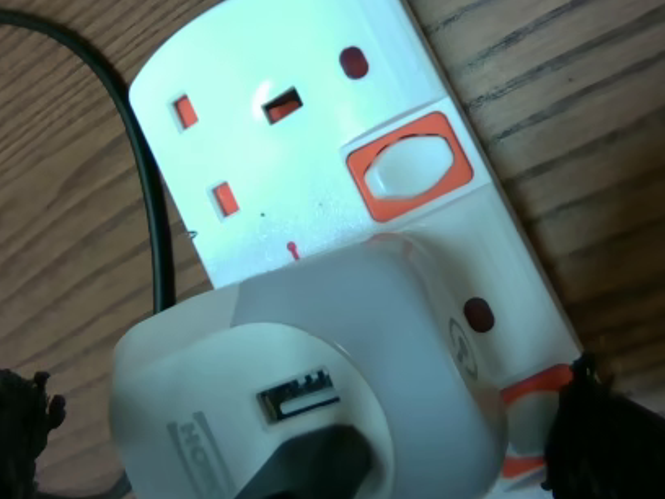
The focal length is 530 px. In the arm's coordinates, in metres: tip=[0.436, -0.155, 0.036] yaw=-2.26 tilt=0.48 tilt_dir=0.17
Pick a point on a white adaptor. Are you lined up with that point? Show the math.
White adaptor: at (378, 328)
Where the gripper would land: (302, 404)
Offset right in the image: about 0.016 m
Offset up in the image: about 0.021 m
Image right, in the arm's axes = (cos(yaw), sin(yaw)) = (cos(-2.26), sin(-2.26)) = (-0.636, -0.772)
Image up, in the arm's axes = (-sin(yaw), cos(yaw)) = (0.772, -0.636)
Move = offset right * image right + offset up * image up = 0.016 * (-0.636, -0.772) + 0.021 * (0.772, -0.636) = (0.006, -0.026) m
Target = tip + move = (0.436, -0.155) + (0.006, -0.026) = (0.442, -0.181) m
Length of the move = sqrt(0.006^2 + (-0.026)^2) = 0.027 m
Lined up (within 0.02 m)? 0.027 >= 0.02, so no
